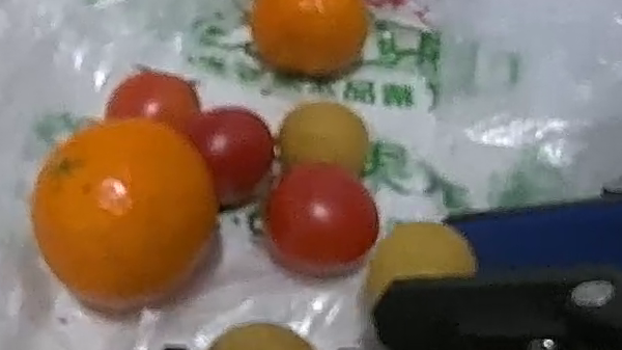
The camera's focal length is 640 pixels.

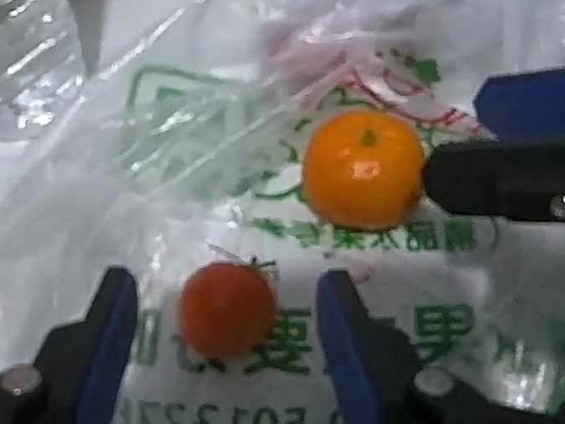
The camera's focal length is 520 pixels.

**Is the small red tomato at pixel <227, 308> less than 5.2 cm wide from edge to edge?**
yes

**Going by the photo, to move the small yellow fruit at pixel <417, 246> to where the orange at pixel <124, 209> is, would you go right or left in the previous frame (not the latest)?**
left

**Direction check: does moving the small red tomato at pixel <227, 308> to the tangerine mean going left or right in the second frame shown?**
right

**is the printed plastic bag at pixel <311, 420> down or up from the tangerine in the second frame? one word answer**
down

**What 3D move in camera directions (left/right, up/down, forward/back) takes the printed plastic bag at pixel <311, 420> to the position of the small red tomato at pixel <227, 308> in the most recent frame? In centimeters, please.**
left: 2.4 cm, up: 3.4 cm, forward: 0.4 cm

